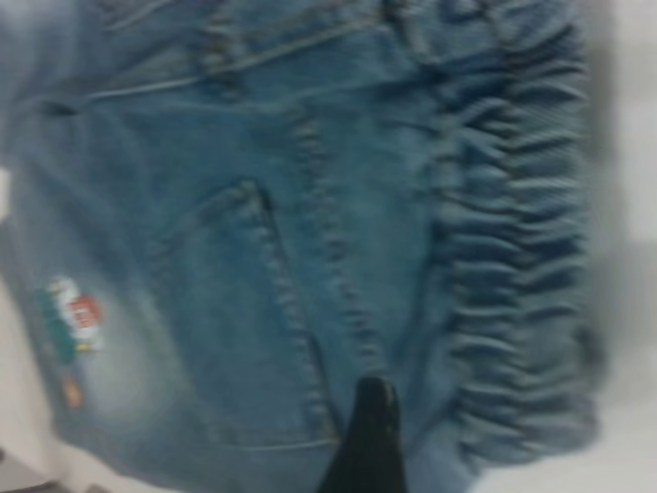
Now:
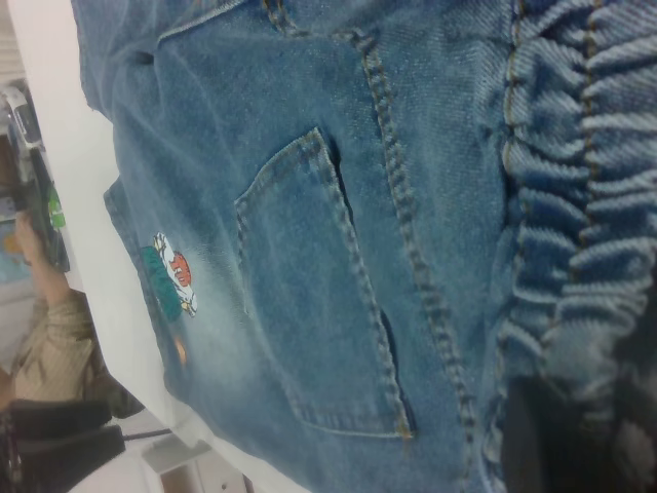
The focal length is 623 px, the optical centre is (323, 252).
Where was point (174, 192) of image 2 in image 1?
[79, 235]
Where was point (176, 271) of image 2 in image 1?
[75, 313]
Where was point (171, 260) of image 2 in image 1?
[71, 302]
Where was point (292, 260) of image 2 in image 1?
[216, 295]
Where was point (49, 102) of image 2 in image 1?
out of view
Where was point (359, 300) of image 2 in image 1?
[286, 327]
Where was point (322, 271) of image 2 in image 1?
[250, 304]
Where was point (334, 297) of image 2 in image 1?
[261, 326]
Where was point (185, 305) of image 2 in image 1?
[84, 346]
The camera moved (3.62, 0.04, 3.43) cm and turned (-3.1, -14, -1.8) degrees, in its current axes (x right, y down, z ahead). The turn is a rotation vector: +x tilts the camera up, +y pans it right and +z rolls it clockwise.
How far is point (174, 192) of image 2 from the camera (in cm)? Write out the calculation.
Same point in image 1: (79, 235)
Lens distortion: small
Without the rotation = (79, 235) rotated by (3.1, 14, 1.8) degrees = (243, 198)
Shift in x = 243 − 174 = 69 px
Pixels from centre = 243 − 323 = -80 px
Depth = (focal length × move right − pixels from centre × move ahead) ÷ shift = (623 × 3.62 − (-80) × 3.43) ÷ 69 = (2255.26 − (-274.4)) ÷ 69 = 2529.66 ÷ 69 = 36.7 cm
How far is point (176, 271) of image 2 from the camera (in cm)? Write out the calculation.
Same point in image 1: (75, 313)
Lens distortion: small
Without the rotation = (75, 313) rotated by (3.1, 14, 1.8) degrees = (238, 271)
Shift in x = 238 − 176 = 62 px
Pixels from centre = 238 − 323 = -85 px
Depth = (focal length × move right − pixels from centre × move ahead) ÷ shift = (623 × 3.62 − (-85) × 3.43) ÷ 62 = (2255.26 − (-291.55)) ÷ 62 = 2546.81 ÷ 62 = 41.1 cm
